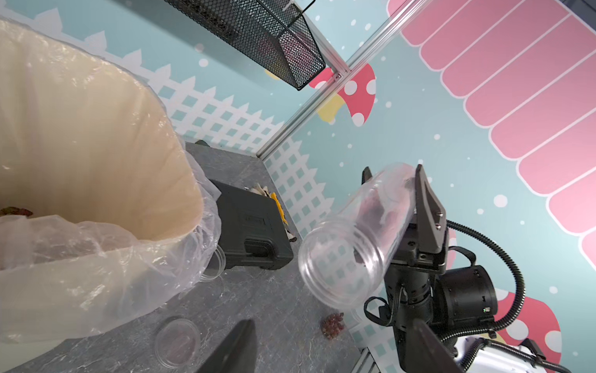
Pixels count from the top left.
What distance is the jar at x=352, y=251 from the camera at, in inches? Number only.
5.9
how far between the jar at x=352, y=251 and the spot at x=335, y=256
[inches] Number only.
0.4
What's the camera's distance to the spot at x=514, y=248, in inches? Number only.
23.5
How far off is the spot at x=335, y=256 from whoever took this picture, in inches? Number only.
6.1
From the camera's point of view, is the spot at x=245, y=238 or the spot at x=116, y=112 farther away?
spot at x=245, y=238
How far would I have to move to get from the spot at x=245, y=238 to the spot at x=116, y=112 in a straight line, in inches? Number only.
13.8
